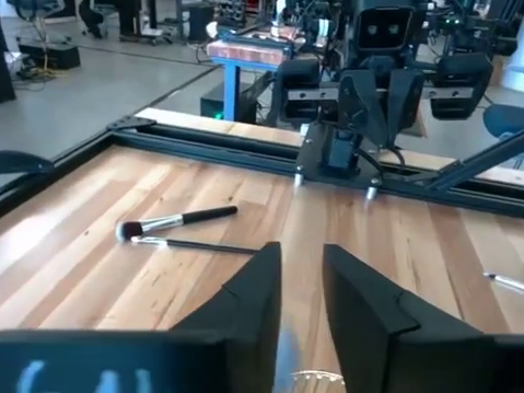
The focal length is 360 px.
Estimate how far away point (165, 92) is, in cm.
338.8
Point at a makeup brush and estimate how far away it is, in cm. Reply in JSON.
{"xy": [128, 229], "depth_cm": 38.3}
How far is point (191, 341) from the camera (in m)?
0.034
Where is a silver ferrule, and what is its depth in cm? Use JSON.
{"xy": [172, 220], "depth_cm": 41.1}
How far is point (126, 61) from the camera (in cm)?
417.0
